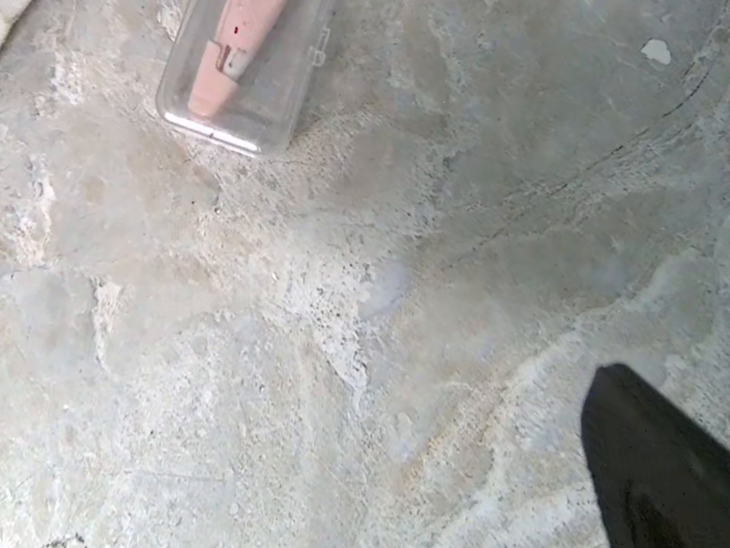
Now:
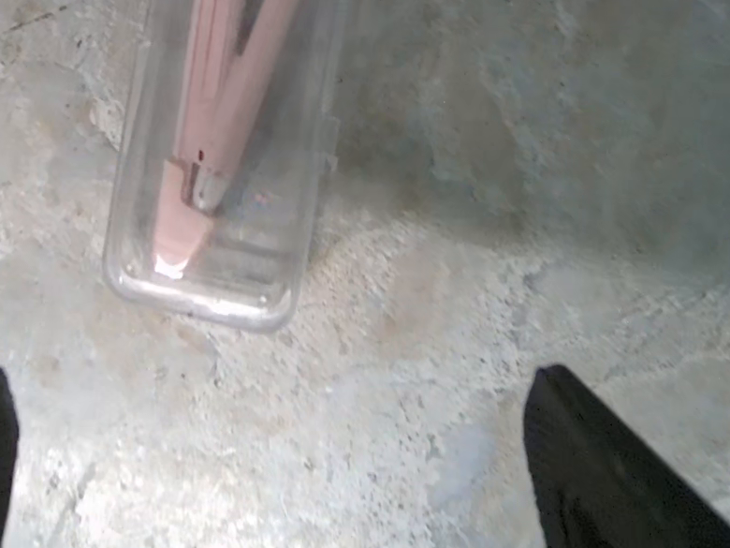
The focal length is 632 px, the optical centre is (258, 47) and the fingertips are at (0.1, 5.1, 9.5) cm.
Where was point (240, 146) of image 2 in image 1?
[261, 37]
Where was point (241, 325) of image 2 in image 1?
[243, 163]
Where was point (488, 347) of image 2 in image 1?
[413, 205]
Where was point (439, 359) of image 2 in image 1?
[378, 210]
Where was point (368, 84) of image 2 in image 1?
[352, 19]
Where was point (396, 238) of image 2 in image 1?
[358, 122]
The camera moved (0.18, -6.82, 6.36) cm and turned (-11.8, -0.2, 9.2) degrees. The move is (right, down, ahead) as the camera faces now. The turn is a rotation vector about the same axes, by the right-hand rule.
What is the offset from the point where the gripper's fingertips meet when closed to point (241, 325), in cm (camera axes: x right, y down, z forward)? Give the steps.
Same point in image 1: (243, 163)
Lens distortion: small
Without the rotation = (243, 163) rotated by (11.8, 0.2, -9.2) degrees = (254, 33)
Disparity in y = 33 − 325 = -292 px
Pixels from centre = 33 − 47 = -14 px
Depth = (focal length × move down − pixels from centre × move ahead) ÷ disparity = (632 × (-6.82) − (-14) × 6.36) ÷ (-292) = (-4310.24 − (-89.04)) ÷ (-292) = -4221.2 ÷ (-292) = 14.5 cm
Right of the camera ≈ -0.4 cm
Down from the camera ≈ 6.0 cm
Offset = (right, down, depth) − fingertips = (-0.4, 6.0, 14.5) − (0.1, 5.1, 9.5) = (-0.5, 0.9, 5.0) cm
Would the fingertips close on that exact spot? no
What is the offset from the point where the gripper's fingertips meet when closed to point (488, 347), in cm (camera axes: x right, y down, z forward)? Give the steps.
Same point in image 1: (413, 205)
Lens distortion: small
Without the rotation = (413, 205) rotated by (11.8, 0.2, -9.2) degrees = (424, 46)
Disparity in y = 46 − 347 = -301 px
Pixels from centre = 46 − 47 = -1 px
Depth = (focal length × move down − pixels from centre × move ahead) ÷ disparity = (632 × (-6.82) − (-1) × 6.36) ÷ (-301) = (-4310.24 − (-6.36)) ÷ (-301) = -4303.88 ÷ (-301) = 14.3 cm
Right of the camera ≈ 5.2 cm
Down from the camera ≈ 6.3 cm
Offset = (right, down, depth) − fingertips = (5.2, 6.3, 14.3) − (0.1, 5.1, 9.5) = (5.1, 1.2, 4.8) cm
Would the fingertips close on that exact spot? no
